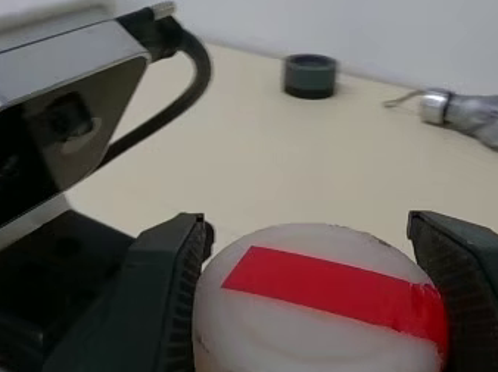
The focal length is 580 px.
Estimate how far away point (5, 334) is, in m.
0.125
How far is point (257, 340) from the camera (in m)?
0.078
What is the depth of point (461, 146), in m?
0.564
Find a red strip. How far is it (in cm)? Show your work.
Location: (335, 287)
Edges: (242, 258), (447, 324)
Size in the image = √((447 - 242)² + (324 - 258)²) = 215 px
Physical size ≈ 3.1 cm
Distance = focal length × physical size / size in the image = 580 × 3.1 / 215 = 8.4 cm
